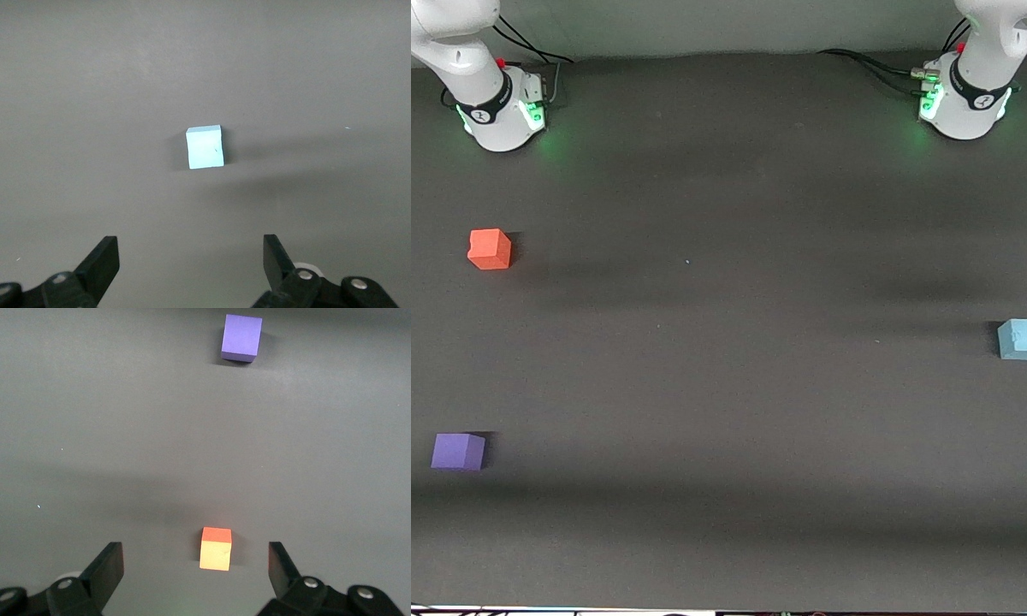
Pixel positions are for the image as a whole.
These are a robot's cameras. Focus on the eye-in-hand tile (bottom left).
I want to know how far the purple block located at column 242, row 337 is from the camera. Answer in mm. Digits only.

420

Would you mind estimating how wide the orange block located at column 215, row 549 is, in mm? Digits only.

60

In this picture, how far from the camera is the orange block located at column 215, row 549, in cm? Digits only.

49.2

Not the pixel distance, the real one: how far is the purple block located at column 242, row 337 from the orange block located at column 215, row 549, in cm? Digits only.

39.2

